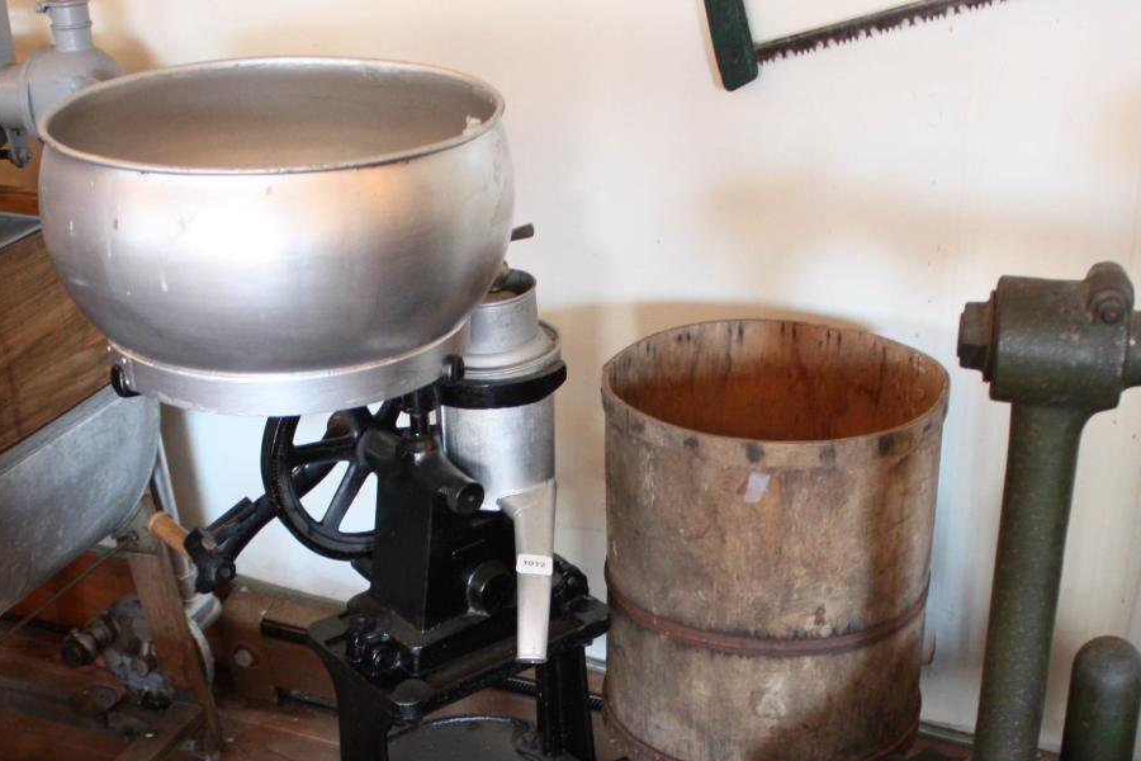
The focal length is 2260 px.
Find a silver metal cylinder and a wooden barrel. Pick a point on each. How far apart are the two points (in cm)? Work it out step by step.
Silver metal cylinder: at (514, 436), depth ≈ 236.5 cm
Wooden barrel: at (767, 552), depth ≈ 239.4 cm
Offset in the image plane ≈ 29.5 cm
Depth offset = 239.4 - 236.5 = 2.9 cm
Total distance = sqrt(offset in the image plane^2 + depth offset^2) = sqrt(29.5^2 + 2.9^2) = 29.6 cm
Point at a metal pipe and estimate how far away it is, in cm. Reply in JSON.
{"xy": [1023, 599], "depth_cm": 222.4}
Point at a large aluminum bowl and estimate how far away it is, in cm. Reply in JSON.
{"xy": [277, 226], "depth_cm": 195.5}
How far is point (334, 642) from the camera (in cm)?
248.0
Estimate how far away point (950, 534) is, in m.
2.828
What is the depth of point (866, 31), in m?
2.551
